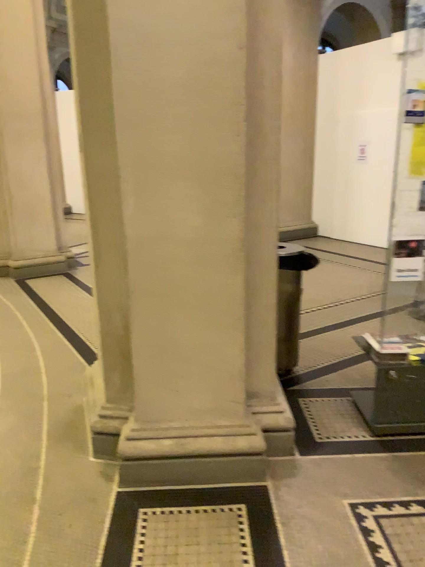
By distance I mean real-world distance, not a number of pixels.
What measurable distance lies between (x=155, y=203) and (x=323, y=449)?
1548 millimetres

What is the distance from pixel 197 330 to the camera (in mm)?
2143

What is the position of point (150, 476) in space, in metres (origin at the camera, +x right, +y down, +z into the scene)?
(-0.29, 0.94, 2.22)

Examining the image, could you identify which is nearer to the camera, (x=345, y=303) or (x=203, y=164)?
(x=203, y=164)

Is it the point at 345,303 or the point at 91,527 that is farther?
the point at 345,303

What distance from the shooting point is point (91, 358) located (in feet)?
12.0

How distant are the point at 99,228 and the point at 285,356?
1825 mm

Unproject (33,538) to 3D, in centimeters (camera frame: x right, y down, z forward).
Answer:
(-73, 107, 193)

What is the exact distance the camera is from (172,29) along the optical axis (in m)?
1.81

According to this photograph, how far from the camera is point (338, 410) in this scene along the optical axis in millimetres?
2846

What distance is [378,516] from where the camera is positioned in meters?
2.03

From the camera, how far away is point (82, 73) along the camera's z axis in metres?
2.06

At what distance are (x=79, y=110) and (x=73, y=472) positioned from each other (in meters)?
1.74

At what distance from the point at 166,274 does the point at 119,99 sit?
75cm

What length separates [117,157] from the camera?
2.00 m

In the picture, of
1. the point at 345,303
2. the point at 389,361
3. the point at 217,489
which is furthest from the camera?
the point at 345,303

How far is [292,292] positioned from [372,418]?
37.0 inches

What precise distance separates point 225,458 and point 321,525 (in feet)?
1.64

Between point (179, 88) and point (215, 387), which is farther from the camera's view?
point (215, 387)

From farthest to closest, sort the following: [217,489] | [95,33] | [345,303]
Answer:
[345,303]
[217,489]
[95,33]

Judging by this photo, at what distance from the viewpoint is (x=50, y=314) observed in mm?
4500

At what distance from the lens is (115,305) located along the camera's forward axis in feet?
7.51

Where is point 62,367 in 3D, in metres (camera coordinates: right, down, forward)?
(-1.10, 0.67, 3.45)
